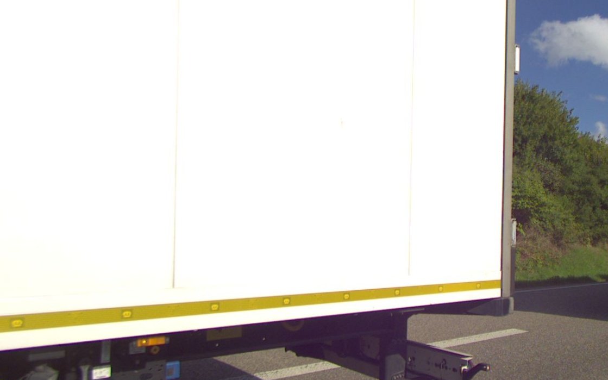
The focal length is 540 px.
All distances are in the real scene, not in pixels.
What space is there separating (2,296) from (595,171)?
36.5 meters

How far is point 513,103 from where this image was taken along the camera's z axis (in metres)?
3.18

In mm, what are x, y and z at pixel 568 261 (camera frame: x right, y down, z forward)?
(12363, 3159, 23704)

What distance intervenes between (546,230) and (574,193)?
18.4 ft

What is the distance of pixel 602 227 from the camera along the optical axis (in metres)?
27.3

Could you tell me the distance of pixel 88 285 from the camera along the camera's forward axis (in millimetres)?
1904

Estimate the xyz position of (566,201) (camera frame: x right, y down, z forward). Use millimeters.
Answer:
(14914, 601, 29012)

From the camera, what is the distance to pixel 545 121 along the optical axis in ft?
99.9

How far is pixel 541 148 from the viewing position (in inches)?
1249

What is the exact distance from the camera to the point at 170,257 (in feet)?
6.77

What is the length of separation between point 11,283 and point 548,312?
9773 millimetres

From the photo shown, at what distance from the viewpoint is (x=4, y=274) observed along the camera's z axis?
1783 millimetres

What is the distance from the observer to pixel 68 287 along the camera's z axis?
186cm

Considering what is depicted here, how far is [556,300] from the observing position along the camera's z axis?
37.5ft

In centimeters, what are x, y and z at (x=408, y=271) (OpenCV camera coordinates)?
(54, 40, 271)

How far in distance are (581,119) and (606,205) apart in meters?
5.40

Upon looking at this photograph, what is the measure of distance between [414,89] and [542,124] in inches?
1221
